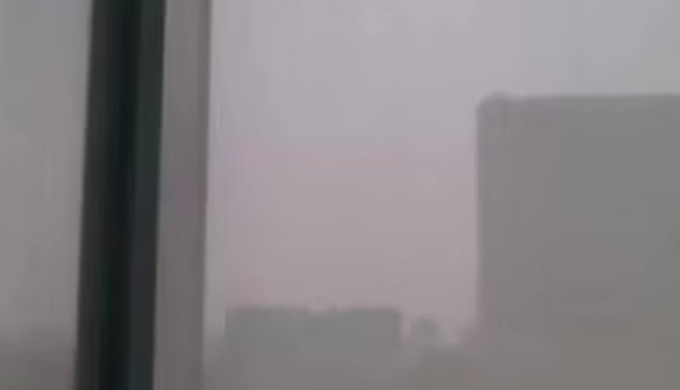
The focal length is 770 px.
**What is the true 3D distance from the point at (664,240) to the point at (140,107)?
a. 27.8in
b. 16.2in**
a

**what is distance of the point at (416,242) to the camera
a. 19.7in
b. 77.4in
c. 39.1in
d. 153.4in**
c

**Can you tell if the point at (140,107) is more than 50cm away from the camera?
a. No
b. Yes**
b

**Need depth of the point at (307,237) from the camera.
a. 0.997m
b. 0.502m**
a

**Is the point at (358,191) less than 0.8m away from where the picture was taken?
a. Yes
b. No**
b

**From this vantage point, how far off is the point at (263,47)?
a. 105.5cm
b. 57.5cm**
a

